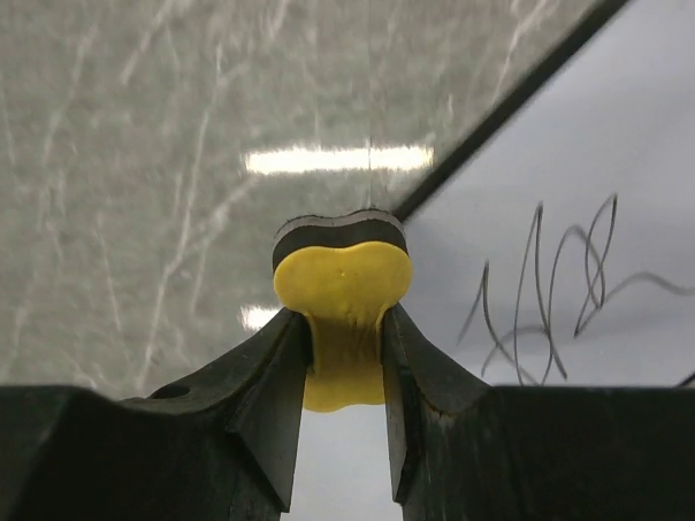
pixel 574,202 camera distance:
0.264 metres
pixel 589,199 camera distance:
0.261 metres
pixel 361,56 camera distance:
0.291 metres
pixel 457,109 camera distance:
0.277 metres
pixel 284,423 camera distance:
0.102 metres
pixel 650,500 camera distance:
0.029 metres
